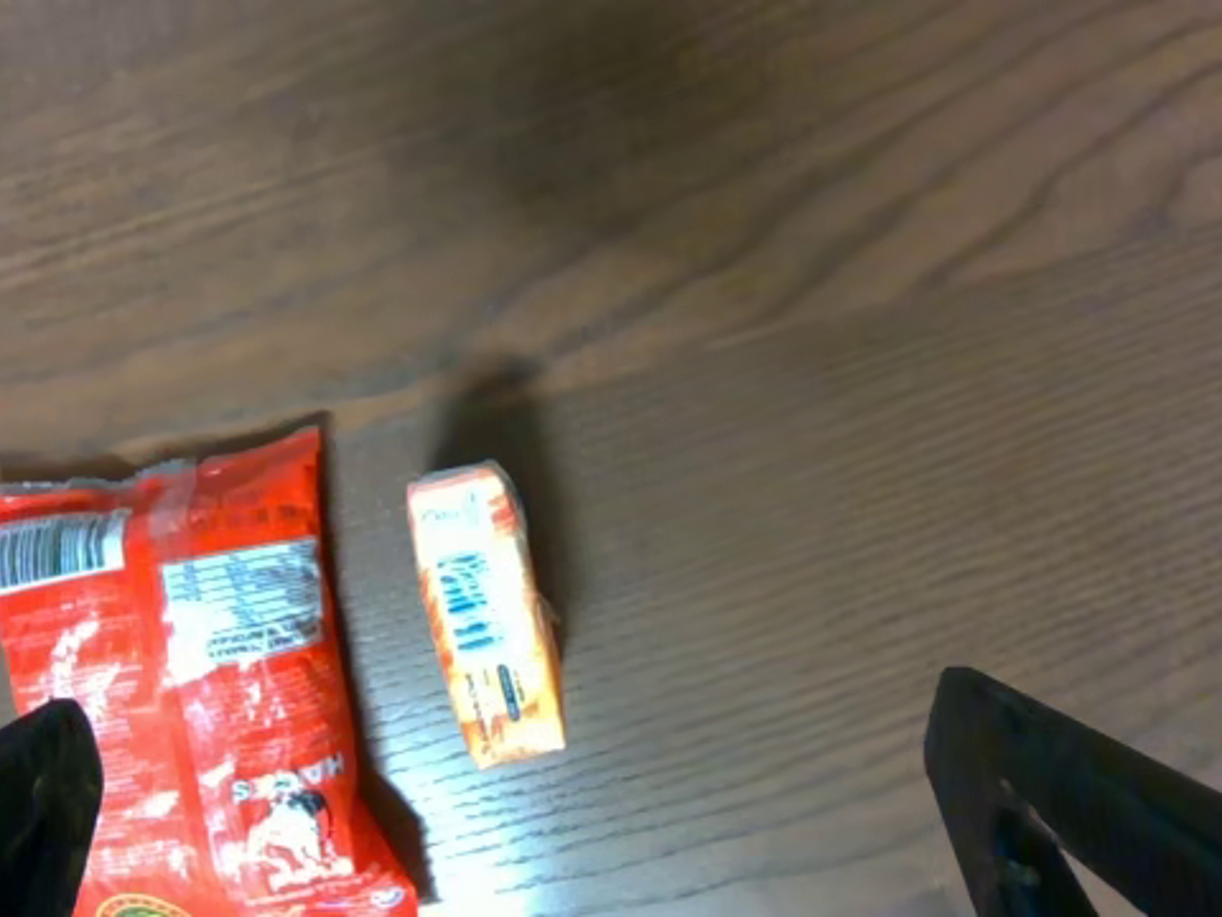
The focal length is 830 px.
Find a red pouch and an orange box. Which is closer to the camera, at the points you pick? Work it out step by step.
Red pouch: at (184, 676), depth ≈ 23.3 cm
Orange box: at (490, 648), depth ≈ 20.8 cm
Depths: 20.8 < 23.3
Closer: orange box
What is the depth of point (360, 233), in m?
0.26
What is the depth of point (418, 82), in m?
0.26
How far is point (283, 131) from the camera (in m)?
0.26
